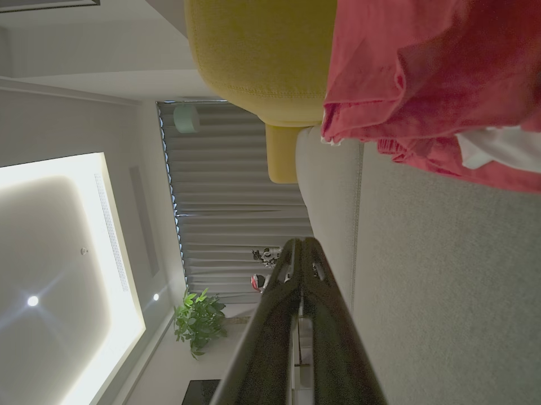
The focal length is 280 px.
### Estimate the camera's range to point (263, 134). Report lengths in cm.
377.9 centimeters

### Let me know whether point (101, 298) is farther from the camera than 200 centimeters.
yep

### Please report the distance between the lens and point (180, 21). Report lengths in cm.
105.3 centimeters

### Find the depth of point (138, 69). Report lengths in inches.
71.6 inches

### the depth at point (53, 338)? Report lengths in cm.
241.6 centimeters

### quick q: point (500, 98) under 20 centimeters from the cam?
yep

